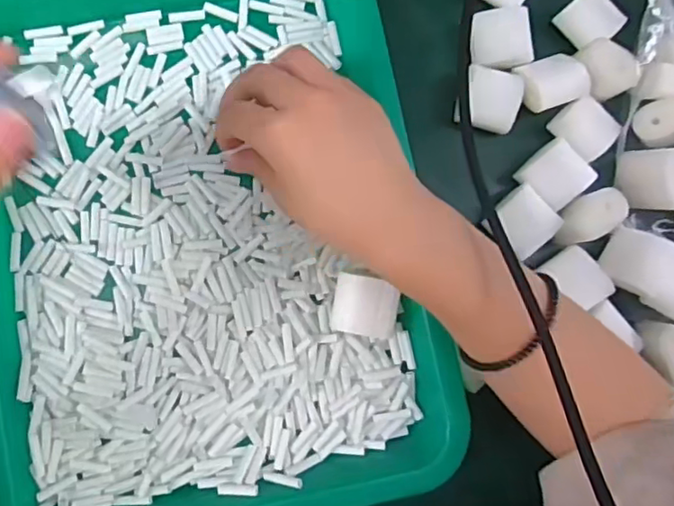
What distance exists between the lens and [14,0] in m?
0.312

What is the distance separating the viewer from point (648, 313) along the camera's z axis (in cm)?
38.9

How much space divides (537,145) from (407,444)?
0.670ft

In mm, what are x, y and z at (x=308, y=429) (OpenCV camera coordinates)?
(-18, 102, 340)

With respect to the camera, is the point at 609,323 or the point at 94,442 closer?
the point at 94,442

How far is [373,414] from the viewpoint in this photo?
346 mm

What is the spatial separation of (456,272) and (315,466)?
0.478 ft

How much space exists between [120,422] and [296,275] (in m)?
0.131

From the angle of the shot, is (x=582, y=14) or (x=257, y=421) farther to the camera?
(x=582, y=14)

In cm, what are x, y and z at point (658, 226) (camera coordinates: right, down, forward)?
(20.3, -1.8, 40.1)

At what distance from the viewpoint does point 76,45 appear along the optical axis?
333 millimetres

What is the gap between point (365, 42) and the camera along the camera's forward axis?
1.147 ft

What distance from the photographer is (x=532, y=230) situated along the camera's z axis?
1.216 ft

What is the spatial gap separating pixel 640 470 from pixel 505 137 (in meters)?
0.201

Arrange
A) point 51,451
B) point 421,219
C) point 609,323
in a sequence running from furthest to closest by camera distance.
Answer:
1. point 609,323
2. point 51,451
3. point 421,219

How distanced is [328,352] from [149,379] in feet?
0.346

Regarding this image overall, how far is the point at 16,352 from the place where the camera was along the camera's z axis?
30.7 cm

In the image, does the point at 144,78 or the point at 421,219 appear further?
the point at 144,78

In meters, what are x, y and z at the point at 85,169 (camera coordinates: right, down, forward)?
(-0.151, -0.050, 0.328)

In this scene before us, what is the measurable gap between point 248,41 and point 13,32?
0.467 ft

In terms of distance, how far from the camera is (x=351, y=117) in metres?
0.273

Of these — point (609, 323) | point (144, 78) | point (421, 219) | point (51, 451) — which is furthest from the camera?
point (609, 323)

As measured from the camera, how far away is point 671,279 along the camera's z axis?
0.372 meters
